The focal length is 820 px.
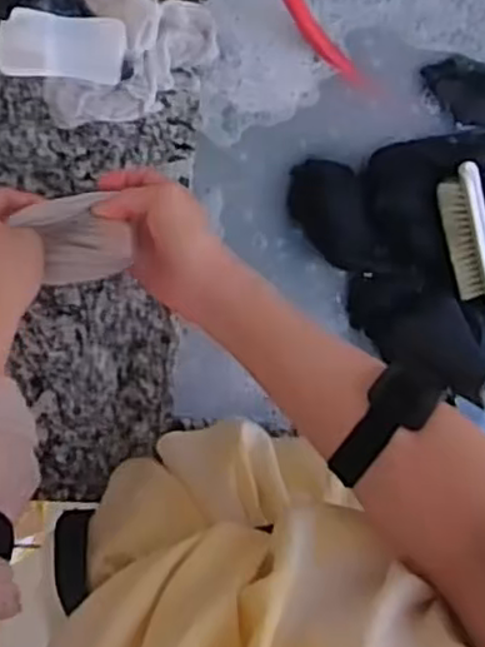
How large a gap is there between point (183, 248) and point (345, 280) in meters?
0.332

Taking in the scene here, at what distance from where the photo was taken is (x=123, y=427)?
68.3 cm

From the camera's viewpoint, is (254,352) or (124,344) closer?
(254,352)

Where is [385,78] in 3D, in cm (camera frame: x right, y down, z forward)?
(15.0, -25.7, 84.0)

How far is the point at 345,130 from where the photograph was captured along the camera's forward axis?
32.58 inches

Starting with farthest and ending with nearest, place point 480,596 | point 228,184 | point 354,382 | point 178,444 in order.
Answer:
1. point 228,184
2. point 178,444
3. point 354,382
4. point 480,596

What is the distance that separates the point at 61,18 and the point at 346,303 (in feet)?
1.280

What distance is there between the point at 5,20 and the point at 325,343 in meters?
0.382

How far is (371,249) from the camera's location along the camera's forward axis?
821 mm

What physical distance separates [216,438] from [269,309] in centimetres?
14.2

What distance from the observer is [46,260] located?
59.1 centimetres

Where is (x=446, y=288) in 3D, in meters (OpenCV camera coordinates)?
(0.208, -0.036, 0.829)

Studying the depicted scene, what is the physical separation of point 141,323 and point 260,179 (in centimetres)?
23.1

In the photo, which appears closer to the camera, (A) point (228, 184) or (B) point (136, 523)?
(B) point (136, 523)

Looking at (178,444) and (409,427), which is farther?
(178,444)

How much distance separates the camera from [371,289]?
83.3 centimetres

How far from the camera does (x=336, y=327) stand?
0.828 meters

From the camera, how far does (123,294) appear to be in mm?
682

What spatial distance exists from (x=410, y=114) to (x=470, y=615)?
548mm

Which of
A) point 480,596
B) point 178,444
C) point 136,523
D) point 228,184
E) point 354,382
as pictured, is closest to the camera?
point 480,596

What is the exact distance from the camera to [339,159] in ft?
2.725

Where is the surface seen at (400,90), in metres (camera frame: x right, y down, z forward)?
(0.166, -0.244, 0.839)

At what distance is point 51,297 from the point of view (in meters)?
0.673
